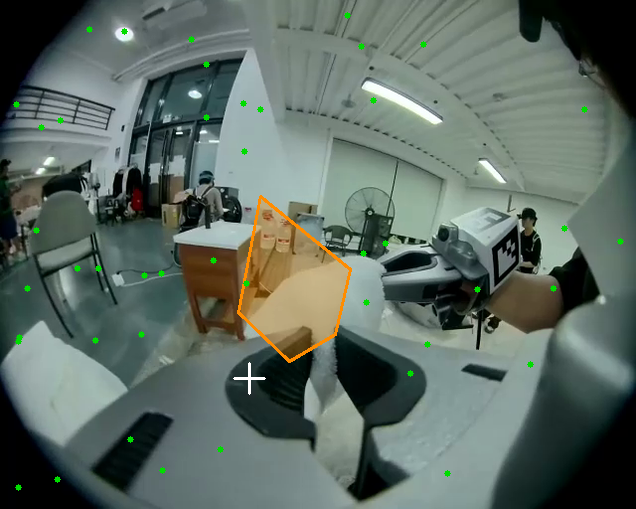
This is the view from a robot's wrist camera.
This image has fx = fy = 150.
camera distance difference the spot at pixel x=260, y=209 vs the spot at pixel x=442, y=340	1.60 metres
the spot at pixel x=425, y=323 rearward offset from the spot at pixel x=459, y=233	1.26 metres
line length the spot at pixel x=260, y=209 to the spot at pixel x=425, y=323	3.23 metres
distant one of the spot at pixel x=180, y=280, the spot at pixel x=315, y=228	The spot at pixel x=315, y=228
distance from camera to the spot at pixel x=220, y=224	1.16 metres
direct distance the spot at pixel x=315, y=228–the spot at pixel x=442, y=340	2.58 metres
